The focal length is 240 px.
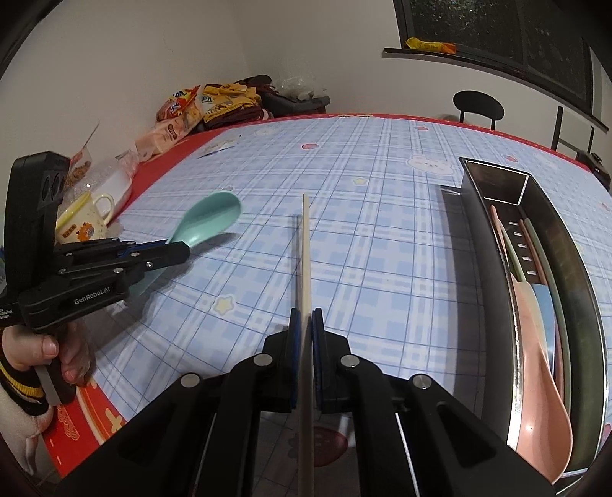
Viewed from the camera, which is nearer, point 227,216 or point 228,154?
point 227,216

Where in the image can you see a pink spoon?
[536,344]

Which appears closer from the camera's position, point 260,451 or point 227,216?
point 260,451

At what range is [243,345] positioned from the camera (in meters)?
0.142

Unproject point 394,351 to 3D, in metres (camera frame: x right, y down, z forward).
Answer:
(0.052, 0.057, 0.122)

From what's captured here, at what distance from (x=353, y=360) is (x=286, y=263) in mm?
118

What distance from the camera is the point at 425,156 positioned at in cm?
27.7

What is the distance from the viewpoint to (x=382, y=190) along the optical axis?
9.14 inches

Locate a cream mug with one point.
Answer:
(82, 226)

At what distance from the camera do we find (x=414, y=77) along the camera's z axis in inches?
31.86

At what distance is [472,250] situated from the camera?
15.8 cm

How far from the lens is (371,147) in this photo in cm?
31.6

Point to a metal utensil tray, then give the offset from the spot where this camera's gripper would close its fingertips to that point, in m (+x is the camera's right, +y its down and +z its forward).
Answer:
(493, 245), offset (0.117, -0.042, -0.017)

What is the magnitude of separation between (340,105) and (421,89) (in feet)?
1.441

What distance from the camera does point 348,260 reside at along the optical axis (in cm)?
17.6

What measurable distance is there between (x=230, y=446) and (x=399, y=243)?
17.6cm

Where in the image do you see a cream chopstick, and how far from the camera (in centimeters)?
[306, 249], 16.7 centimeters

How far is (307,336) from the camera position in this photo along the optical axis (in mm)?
121

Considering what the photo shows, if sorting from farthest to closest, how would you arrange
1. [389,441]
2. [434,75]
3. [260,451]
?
[434,75] → [260,451] → [389,441]

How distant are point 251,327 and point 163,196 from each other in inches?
12.43

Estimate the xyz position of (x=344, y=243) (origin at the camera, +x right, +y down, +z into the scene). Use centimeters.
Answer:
(3.2, -0.9, 18.9)
